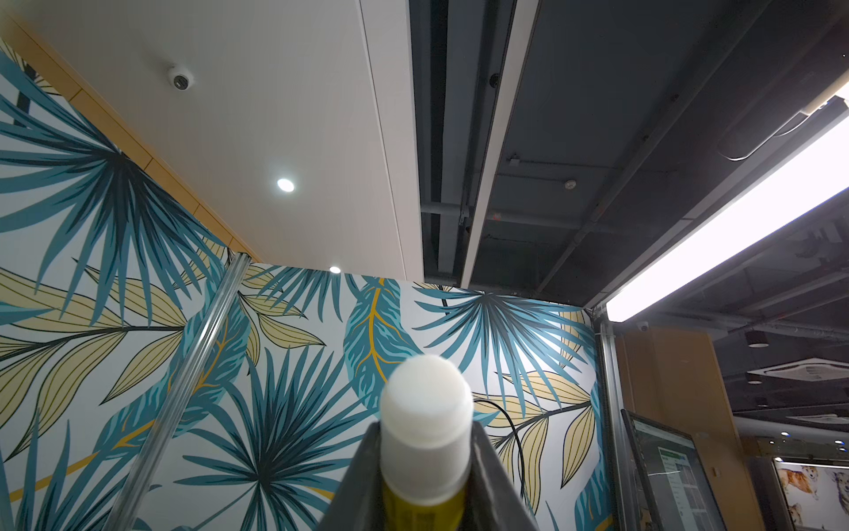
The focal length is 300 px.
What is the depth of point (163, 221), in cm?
66.0
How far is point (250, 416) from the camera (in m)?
0.70
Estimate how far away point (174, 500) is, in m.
0.64
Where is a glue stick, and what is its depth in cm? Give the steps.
Position in the image: (426, 399)
Edge pixels: (380, 442), (470, 442)
Apparent size = 470 - 380 = 90 px
Actual size: about 2.1 cm
Depth = focal length * actual size / apparent size = 300 * 2.1 / 90 = 7.0 cm
